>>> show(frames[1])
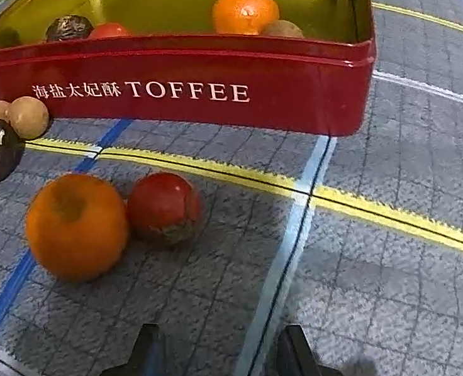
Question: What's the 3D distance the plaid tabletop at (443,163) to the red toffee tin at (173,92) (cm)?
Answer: Measured point to point, the plaid tabletop at (443,163) and the red toffee tin at (173,92) are 13.5 centimeters apart.

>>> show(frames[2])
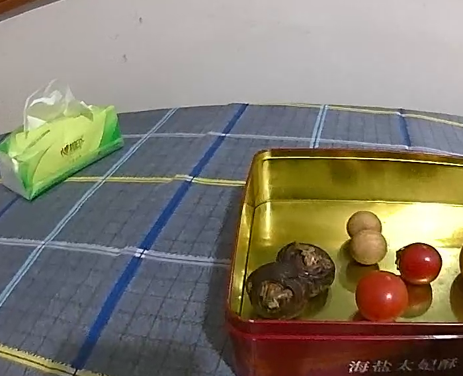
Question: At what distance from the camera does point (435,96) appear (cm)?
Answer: Point (435,96) has a depth from the camera of 61.7 centimeters.

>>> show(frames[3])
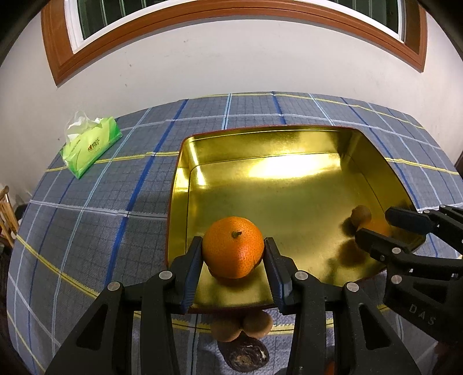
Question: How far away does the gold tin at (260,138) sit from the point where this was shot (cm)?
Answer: The depth of the gold tin at (260,138) is 20.6 centimeters.

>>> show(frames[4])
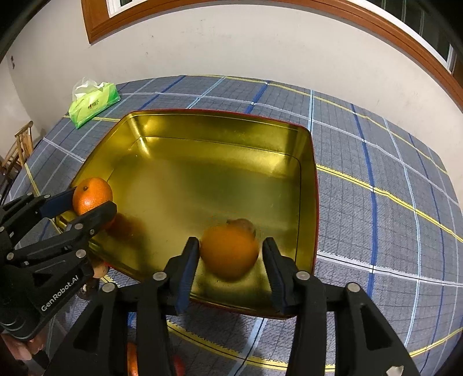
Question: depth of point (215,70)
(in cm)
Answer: Along the camera's viewing axis, point (215,70) is 45.4 centimeters out.

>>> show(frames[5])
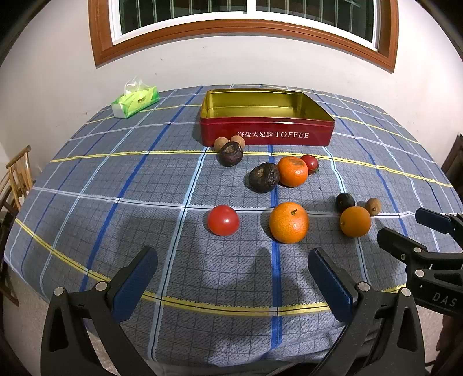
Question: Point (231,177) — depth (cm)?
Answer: The estimated depth of point (231,177) from the camera is 23.5 centimeters.

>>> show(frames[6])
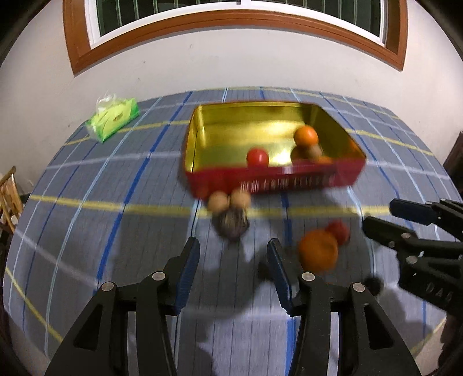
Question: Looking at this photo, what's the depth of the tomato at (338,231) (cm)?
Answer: From the lens, the tomato at (338,231) is about 15.4 centimeters away.

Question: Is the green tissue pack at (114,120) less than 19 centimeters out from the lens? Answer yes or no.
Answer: no

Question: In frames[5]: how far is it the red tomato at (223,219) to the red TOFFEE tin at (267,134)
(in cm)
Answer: The actual distance between the red tomato at (223,219) and the red TOFFEE tin at (267,134) is close to 17.4 centimeters.

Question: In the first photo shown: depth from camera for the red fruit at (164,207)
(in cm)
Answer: The red fruit at (164,207) lies at roughly 13.7 centimeters from the camera.

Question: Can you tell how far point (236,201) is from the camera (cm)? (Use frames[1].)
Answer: Seen from the camera, point (236,201) lies at a depth of 16.2 centimeters.

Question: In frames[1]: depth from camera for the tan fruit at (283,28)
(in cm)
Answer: From where the picture was taken, the tan fruit at (283,28) is about 20.9 centimeters away.

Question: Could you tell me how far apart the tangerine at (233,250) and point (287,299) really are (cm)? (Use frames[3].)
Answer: Measured point to point, the tangerine at (233,250) and point (287,299) are 4.2 centimeters apart.

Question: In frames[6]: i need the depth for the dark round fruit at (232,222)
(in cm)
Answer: The z-distance from the camera to the dark round fruit at (232,222) is 17.0 centimeters.

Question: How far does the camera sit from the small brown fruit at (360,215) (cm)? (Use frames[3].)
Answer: The depth of the small brown fruit at (360,215) is 14.7 centimeters.

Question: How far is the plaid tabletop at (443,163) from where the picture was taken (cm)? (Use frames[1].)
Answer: The z-distance from the camera to the plaid tabletop at (443,163) is 17.0 centimeters.

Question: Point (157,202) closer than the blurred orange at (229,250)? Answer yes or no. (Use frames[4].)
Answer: no

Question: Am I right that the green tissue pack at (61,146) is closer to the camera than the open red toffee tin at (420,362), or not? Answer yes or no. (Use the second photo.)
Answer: no

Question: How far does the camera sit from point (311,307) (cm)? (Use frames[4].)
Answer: Point (311,307) has a depth from the camera of 5.4 centimeters.

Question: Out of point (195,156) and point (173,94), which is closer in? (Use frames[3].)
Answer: Out of point (195,156) and point (173,94), closest to the camera is point (195,156).

